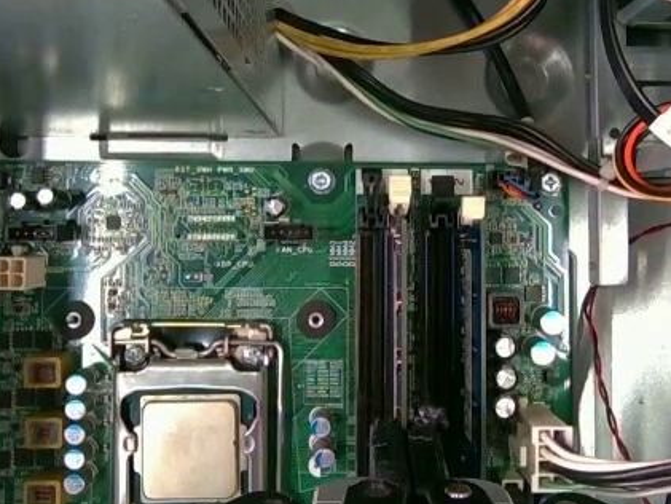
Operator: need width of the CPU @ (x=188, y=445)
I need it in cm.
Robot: 3.1
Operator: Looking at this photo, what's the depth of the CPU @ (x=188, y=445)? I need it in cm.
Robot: 19.0
